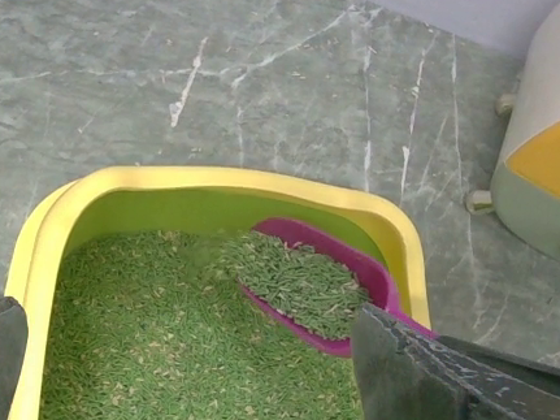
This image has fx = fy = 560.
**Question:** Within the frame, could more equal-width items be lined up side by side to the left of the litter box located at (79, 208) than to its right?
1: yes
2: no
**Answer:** 2

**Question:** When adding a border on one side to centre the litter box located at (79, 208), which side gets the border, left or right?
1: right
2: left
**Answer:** 2

